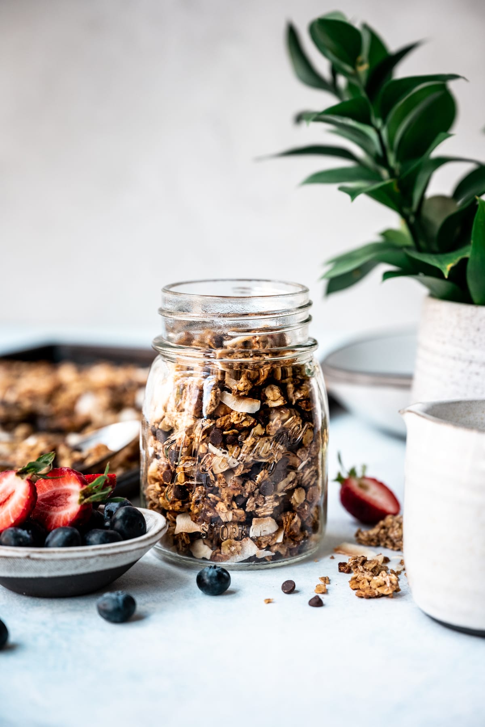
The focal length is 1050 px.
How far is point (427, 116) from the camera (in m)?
0.546
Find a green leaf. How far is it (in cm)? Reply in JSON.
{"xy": [316, 152], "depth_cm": 57.5}
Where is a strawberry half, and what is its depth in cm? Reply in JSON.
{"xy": [68, 497], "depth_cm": 43.5}
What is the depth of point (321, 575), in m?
0.461
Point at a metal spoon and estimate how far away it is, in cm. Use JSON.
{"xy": [106, 438], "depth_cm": 60.1}
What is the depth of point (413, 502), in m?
0.419
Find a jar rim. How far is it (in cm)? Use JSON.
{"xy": [231, 280], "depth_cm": 50.8}
